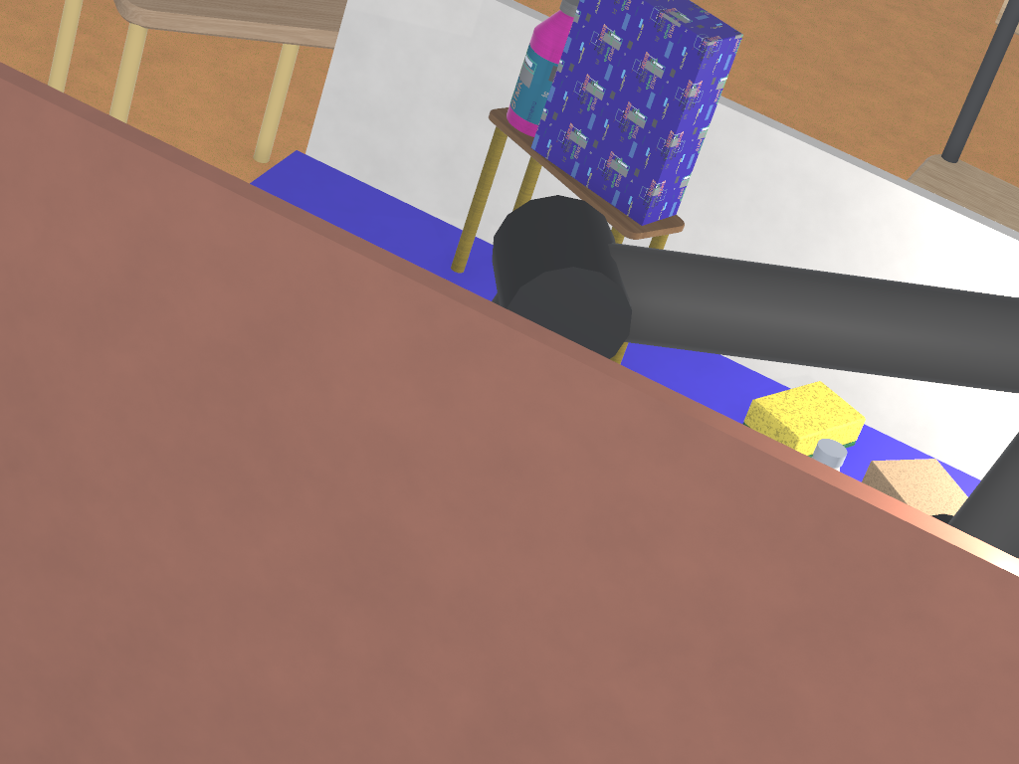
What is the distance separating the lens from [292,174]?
280.5 centimetres

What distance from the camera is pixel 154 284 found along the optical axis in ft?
5.823

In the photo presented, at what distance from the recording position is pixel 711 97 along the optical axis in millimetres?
2477

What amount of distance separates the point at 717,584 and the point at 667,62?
2.916 feet

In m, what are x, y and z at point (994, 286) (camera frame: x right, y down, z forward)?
(0.525, -0.104, 2.649)

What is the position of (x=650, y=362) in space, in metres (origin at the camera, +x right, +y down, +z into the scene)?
(0.155, -0.021, 2.688)

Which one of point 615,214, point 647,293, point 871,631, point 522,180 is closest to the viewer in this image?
point 871,631

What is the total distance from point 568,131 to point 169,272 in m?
0.869

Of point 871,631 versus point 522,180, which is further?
point 522,180

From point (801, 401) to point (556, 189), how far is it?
397 millimetres

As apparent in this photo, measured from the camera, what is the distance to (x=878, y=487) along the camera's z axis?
8.419 ft

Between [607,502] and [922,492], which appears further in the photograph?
[922,492]

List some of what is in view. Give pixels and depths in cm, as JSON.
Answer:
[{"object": "box", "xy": [636, 99], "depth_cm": 248.8}]

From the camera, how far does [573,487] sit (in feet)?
5.591

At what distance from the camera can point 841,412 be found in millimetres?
2641

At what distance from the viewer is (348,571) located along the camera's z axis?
181.4cm

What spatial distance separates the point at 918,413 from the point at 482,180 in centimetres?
55.8

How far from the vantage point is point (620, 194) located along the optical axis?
2532 mm
